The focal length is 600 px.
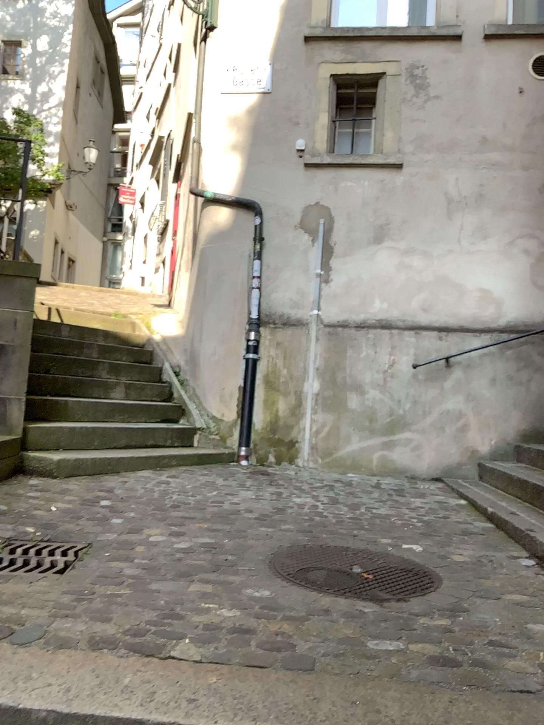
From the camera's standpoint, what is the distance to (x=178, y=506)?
346 cm

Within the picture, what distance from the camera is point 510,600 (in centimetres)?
224

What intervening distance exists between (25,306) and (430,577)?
3.19 metres

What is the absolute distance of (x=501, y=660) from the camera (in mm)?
1746

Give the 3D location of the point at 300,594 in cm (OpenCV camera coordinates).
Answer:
(10, 84, 216)

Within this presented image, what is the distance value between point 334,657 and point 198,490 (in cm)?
239

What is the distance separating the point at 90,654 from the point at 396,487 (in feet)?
10.2

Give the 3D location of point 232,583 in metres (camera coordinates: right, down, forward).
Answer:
(-0.15, 0.82, 2.23)

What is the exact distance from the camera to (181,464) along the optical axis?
15.9 feet

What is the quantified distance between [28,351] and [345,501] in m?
2.46

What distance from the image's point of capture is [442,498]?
160 inches

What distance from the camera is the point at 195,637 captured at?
176cm

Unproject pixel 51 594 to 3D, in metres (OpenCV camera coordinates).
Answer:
(-0.75, 0.79, 2.03)

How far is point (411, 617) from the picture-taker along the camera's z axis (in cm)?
202

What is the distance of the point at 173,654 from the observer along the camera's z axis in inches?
65.1

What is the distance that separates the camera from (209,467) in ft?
16.0

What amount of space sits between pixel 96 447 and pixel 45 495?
91 cm
